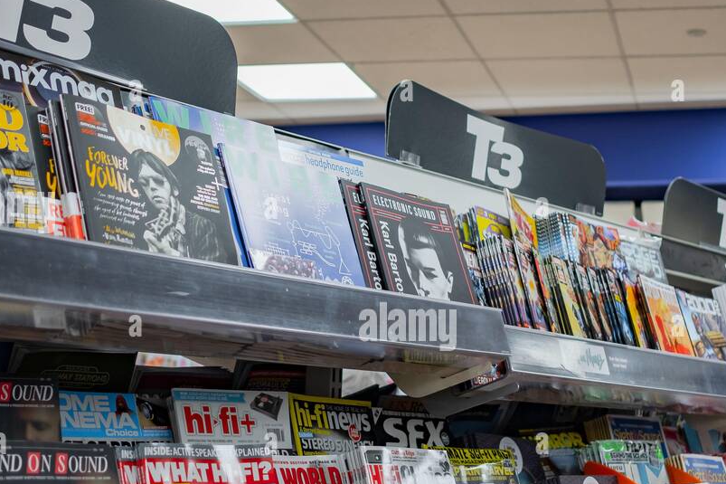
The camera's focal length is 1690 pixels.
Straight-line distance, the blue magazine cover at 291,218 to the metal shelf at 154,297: 0.43 m.
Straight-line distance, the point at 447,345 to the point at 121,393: 0.48 m.
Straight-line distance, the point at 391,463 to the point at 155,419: 0.36 m.
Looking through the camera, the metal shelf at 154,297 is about 2.07 m away.
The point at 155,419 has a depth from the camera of 2.43 m.
